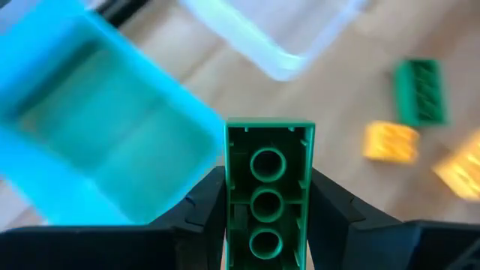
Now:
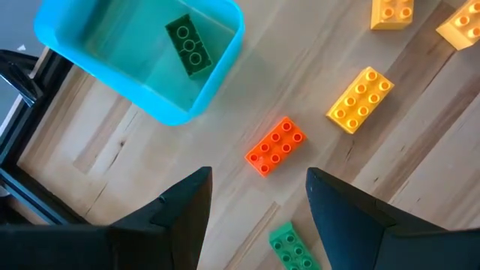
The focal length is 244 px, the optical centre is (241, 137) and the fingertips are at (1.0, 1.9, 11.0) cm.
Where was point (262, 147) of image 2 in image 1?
out of view
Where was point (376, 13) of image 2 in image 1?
[373, 145]
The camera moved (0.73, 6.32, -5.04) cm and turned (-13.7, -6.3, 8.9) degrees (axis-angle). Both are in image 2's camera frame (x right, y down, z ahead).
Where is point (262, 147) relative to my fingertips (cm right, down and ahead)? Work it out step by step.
Same point in image 1: out of view, so can't triangulate
Depth ≈ 26.3 cm
Right of the camera = (x − centre x) × depth ÷ focal length = (262 − 241) × 26.3 ÷ 244 = 2.3 cm
Down from the camera = (y − centre y) × depth ÷ focal length = (147 − 137) × 26.3 ÷ 244 = 1.1 cm
From the fingertips = (right, down, depth) − fingertips = (2.3, 1.1, 26.3) − (1.0, 1.9, 11.0) = (1.3, -0.8, 15.3) cm
Would the fingertips close on that exact spot? no
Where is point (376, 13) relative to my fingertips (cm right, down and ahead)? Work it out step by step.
Same point in image 1: (373, 145)
Lens distortion: small
With the camera's turn undone = (373, 145) rotated by (13.7, 6.3, -8.9) degrees = (410, 59)
Parallax in y = 59 − 13 = 46 px
Pixels from centre = 59 − 137 = -78 px
Depth = (focal length × move down − pixels from centre × move ahead) ÷ parallax = (244 × 6.32 − (-78) × (-5.04)) ÷ 46 = (1542.08 − 393.12) ÷ 46 = 1148.96 ÷ 46 = 25.0 cm
Right of the camera ≈ 14.1 cm
Down from the camera ≈ -12.8 cm
From the fingertips = (right, down, depth) − fingertips = (14.1, -12.8, 25.0) − (1.0, 1.9, 11.0) = (13.1, -14.7, 14.0) cm
Would the fingertips close on that exact spot? no
